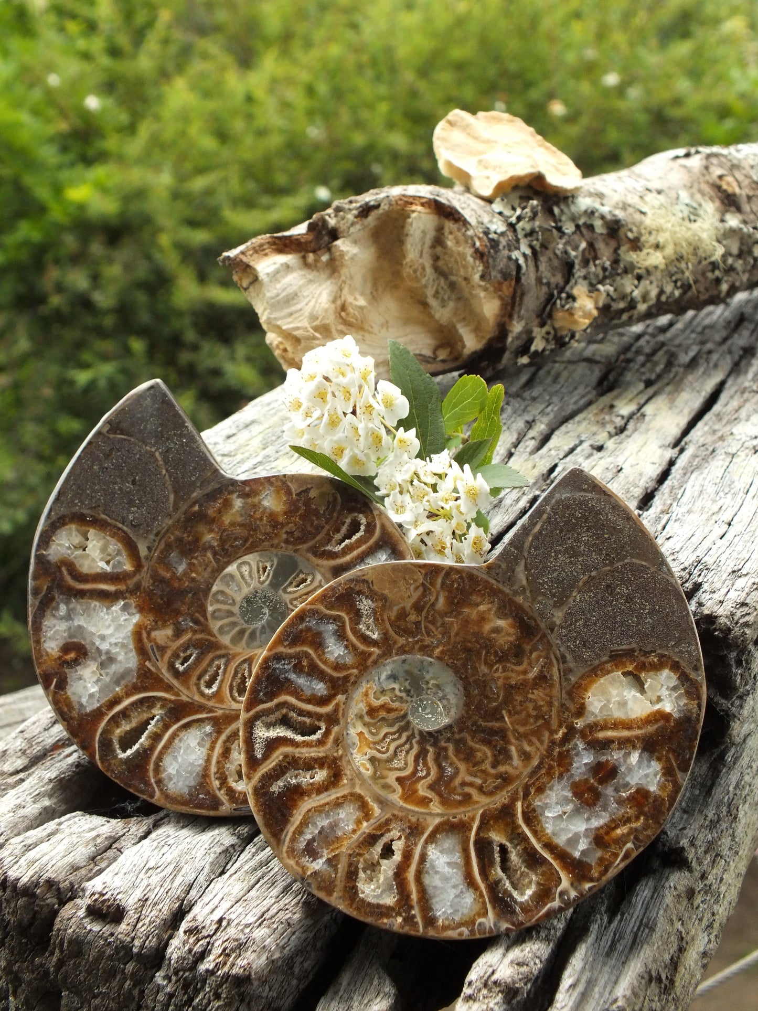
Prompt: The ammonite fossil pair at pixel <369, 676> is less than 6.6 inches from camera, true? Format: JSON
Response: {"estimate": false}

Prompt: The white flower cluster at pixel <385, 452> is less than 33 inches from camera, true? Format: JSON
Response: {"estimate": true}

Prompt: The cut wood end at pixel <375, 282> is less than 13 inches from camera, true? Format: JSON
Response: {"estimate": false}

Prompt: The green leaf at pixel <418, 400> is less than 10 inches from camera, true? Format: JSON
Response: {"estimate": false}

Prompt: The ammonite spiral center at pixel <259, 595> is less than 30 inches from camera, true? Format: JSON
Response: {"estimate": true}

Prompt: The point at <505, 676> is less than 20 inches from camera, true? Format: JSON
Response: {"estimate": true}

